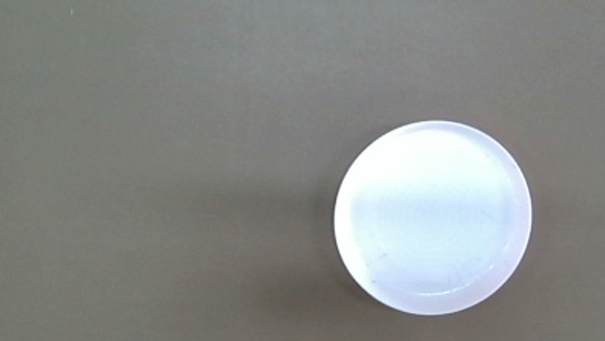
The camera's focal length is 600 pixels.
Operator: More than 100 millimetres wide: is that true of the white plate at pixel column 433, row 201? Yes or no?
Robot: yes
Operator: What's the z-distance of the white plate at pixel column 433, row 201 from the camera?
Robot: Roughly 563 millimetres from the viewpoint.
